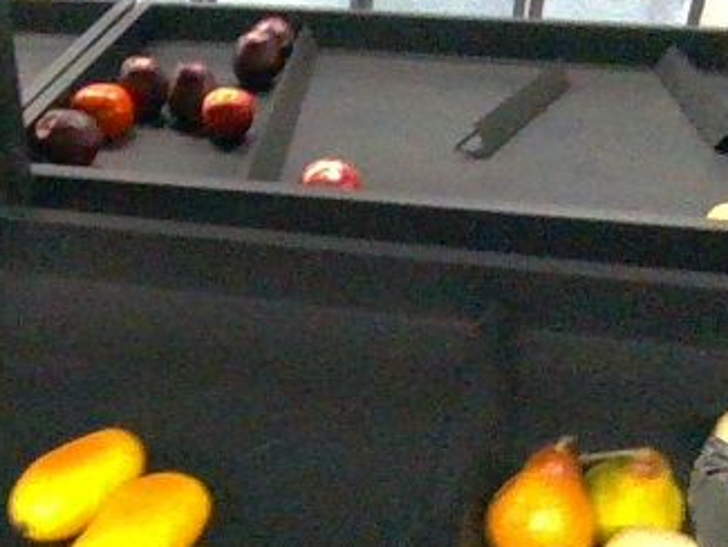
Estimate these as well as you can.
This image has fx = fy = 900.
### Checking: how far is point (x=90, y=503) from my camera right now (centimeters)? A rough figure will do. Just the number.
61

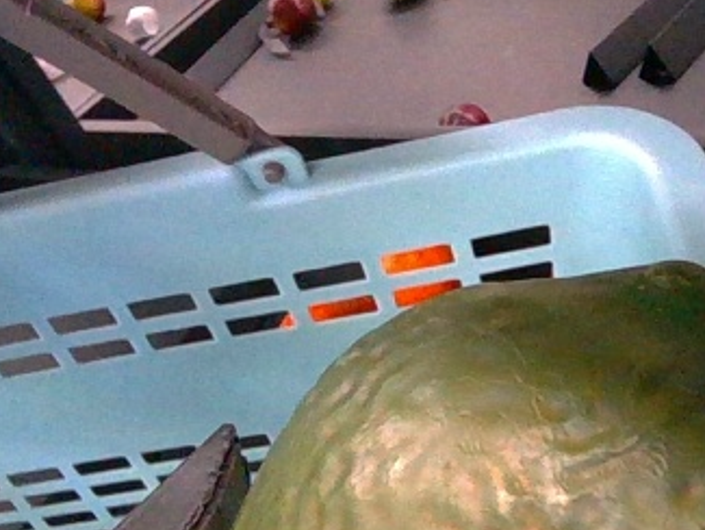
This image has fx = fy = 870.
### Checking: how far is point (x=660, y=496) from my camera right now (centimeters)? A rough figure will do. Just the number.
6

